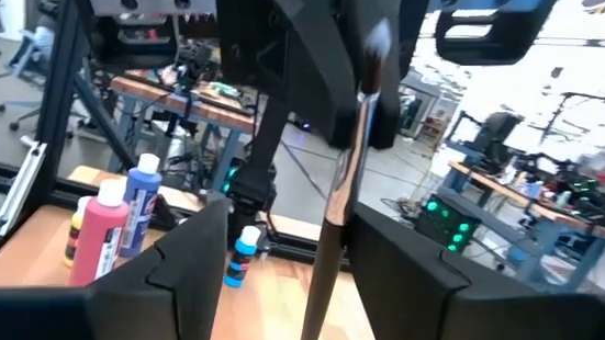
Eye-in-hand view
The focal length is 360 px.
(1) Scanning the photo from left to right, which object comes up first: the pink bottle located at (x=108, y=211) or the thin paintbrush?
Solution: the pink bottle
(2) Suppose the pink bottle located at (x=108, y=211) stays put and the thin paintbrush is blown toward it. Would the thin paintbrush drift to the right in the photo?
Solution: no
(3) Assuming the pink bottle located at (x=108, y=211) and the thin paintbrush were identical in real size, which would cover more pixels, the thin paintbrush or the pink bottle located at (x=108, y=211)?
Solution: the thin paintbrush
